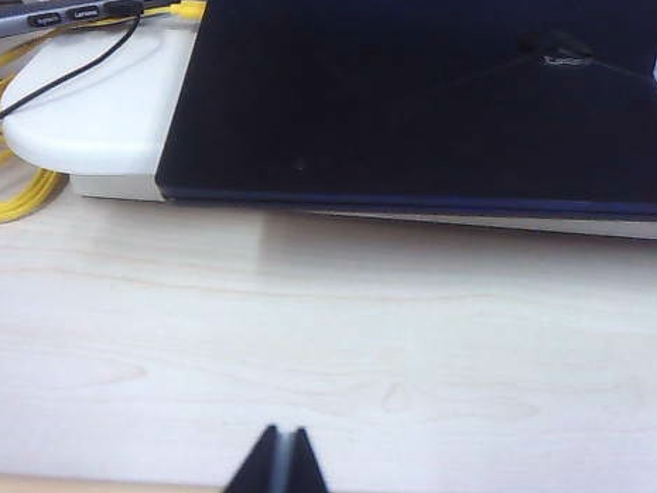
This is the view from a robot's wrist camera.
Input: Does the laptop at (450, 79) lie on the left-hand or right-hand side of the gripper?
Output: right
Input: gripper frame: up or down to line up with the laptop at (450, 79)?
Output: down
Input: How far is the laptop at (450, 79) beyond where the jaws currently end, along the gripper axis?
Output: approx. 22.2 centimeters
